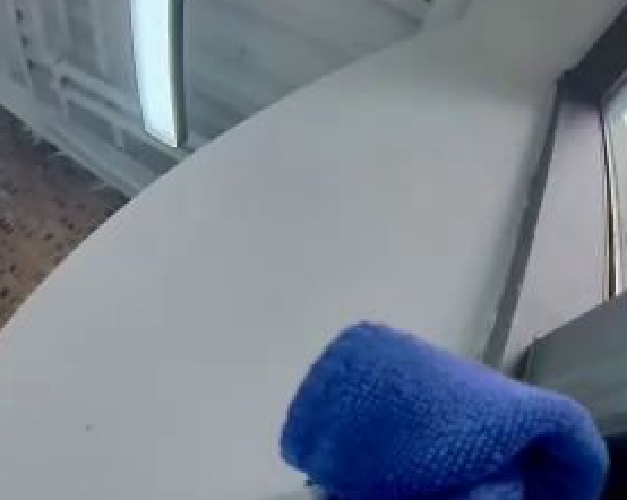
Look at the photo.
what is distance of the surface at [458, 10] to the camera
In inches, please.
28.8 inches.
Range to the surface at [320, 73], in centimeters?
135.0 centimeters.
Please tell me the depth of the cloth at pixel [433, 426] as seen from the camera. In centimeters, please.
6.1 centimeters.
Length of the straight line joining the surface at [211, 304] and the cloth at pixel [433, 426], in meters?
0.175 meters.
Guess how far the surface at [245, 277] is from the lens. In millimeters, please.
228 millimeters.
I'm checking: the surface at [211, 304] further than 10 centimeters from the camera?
Yes.
